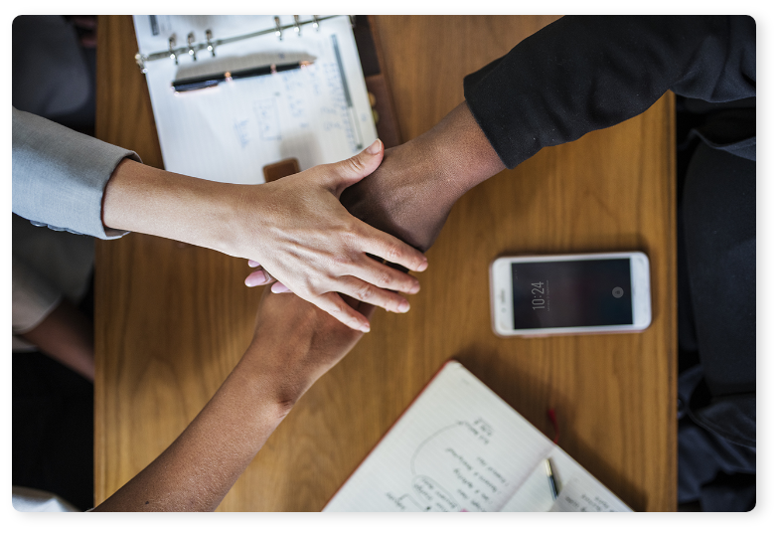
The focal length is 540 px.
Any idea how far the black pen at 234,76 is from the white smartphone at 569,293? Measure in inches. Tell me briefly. approx 14.3 in
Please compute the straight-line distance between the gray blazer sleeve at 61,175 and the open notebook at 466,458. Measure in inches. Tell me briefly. Roughly 16.4 in.
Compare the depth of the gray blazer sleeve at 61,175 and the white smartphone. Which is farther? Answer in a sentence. I'd go with the white smartphone.
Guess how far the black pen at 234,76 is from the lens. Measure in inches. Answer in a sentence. The black pen at 234,76 sits about 19.0 in away.
